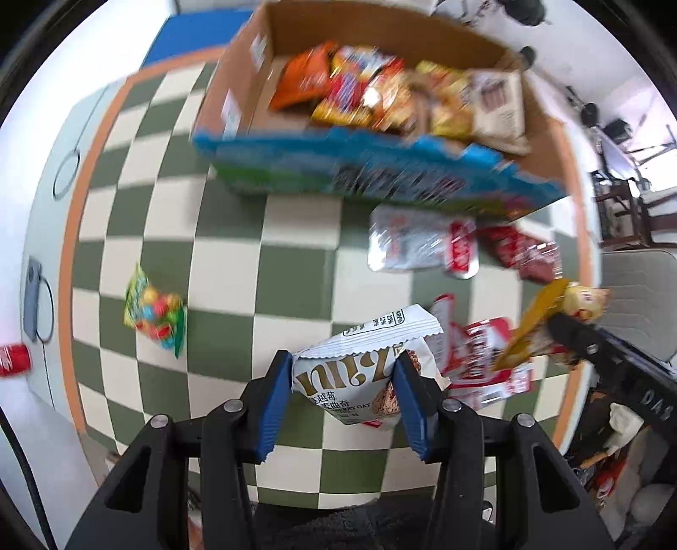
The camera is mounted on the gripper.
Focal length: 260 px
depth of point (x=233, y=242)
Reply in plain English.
Point (x=233, y=242) sits 10.2 inches from the camera.
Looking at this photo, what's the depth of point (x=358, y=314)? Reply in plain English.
Relative to the camera, point (x=358, y=314) sits at a depth of 10.6 inches.
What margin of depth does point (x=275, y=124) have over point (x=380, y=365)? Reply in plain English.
The front-to-back separation from point (x=380, y=365) back to point (x=275, y=124) is 5.3 inches.
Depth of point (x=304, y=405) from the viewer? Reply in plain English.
Point (x=304, y=405) appears at a camera distance of 10.4 inches.
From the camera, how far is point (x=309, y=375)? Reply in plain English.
From the lens, point (x=309, y=375) is about 4.5 inches away.
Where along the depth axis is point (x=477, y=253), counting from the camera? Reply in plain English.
The camera is separated from point (x=477, y=253) by 11.0 inches.
